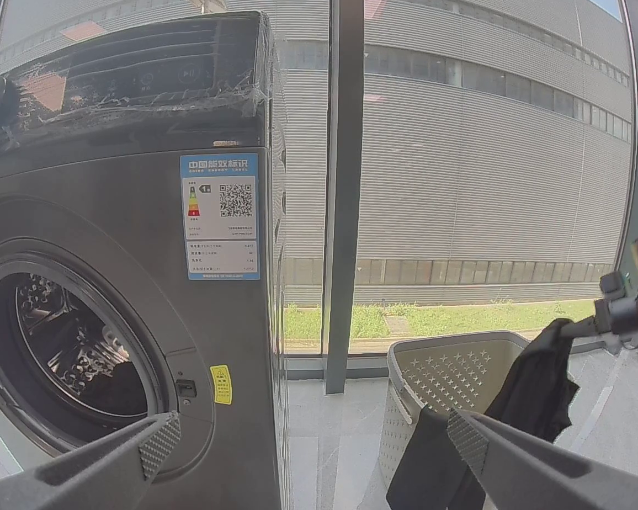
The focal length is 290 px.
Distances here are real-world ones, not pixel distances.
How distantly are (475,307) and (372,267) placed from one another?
0.481m

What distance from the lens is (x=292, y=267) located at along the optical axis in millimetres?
938

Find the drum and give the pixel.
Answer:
(71, 346)

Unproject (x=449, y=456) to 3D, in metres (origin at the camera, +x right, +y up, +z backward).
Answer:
(0.209, -0.313, -0.368)

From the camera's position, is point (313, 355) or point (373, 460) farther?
point (313, 355)

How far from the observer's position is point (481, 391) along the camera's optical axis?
681 mm

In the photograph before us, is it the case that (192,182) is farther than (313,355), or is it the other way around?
(313,355)

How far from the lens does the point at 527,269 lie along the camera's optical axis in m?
1.037

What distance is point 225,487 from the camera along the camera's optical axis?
1.099ft

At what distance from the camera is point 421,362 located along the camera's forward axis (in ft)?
2.073

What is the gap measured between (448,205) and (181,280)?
91.0cm

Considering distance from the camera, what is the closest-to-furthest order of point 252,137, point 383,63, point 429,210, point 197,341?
point 252,137 → point 197,341 → point 383,63 → point 429,210

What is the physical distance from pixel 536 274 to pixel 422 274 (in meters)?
0.551

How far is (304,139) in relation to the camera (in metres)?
0.823

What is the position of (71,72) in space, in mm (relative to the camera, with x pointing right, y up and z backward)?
(-228, 175, -186)

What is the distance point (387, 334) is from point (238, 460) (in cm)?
83.1

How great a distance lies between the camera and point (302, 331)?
3.290 ft

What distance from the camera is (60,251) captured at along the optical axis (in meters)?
0.238
